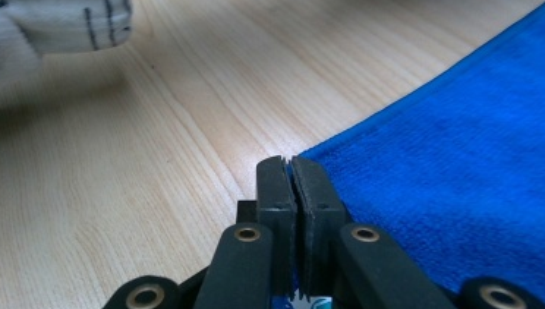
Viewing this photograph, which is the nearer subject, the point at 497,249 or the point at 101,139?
the point at 497,249

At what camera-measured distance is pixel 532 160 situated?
114mm

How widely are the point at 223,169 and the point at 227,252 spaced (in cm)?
7.9

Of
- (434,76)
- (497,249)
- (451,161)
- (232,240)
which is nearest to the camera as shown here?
(232,240)

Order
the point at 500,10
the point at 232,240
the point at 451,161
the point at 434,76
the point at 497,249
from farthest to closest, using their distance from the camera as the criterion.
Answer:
the point at 500,10 > the point at 434,76 > the point at 451,161 > the point at 497,249 > the point at 232,240

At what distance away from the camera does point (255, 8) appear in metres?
0.200

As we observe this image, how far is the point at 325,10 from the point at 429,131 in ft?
0.326

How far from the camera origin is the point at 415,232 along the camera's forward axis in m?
0.099

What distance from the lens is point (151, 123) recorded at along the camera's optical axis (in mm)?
156

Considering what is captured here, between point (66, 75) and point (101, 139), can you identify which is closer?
point (101, 139)

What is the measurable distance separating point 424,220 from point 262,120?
0.082 metres

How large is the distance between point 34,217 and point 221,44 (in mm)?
128

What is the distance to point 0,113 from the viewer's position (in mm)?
165

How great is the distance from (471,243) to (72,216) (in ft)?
0.488

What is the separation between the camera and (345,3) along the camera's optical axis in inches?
7.79

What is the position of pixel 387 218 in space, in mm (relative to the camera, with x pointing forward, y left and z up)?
(103, -37, -21)

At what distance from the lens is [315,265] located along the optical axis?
0.077 metres

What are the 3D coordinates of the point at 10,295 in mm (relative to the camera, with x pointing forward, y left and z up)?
(115, 100, -54)

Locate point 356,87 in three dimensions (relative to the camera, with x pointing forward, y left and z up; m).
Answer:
(0.161, -0.042, 0.033)

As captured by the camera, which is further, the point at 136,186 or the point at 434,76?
the point at 434,76

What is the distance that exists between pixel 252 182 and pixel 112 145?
7.2cm

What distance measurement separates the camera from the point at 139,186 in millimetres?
137

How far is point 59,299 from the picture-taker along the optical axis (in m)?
0.113
